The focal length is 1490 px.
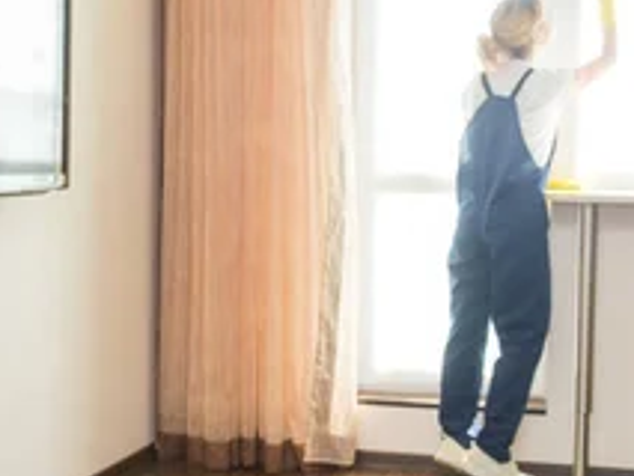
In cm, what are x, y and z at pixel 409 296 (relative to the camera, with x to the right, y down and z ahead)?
(29, 19, 486)

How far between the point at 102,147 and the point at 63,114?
0.53 meters

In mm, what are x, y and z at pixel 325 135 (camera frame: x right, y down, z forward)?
(24, -316, 4664)

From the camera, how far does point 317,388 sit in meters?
4.69

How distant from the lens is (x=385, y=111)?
4846mm

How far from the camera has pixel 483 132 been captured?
439 centimetres

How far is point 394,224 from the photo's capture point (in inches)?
191

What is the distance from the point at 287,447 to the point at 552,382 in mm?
836

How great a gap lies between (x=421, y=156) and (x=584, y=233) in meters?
0.64

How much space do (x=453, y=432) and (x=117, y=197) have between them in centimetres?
124

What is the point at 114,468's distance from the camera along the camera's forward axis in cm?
445

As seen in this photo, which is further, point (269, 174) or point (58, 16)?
point (269, 174)

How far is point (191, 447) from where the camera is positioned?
471 centimetres

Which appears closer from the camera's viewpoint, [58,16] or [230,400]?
[58,16]

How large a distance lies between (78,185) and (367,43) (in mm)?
1143

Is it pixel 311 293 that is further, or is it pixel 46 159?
pixel 311 293

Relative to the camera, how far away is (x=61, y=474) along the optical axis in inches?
160

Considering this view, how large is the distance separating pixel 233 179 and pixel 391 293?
64 centimetres

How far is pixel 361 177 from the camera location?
15.9 feet

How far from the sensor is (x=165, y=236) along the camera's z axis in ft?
15.6

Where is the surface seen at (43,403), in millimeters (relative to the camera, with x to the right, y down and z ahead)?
(-735, 444, 3950)
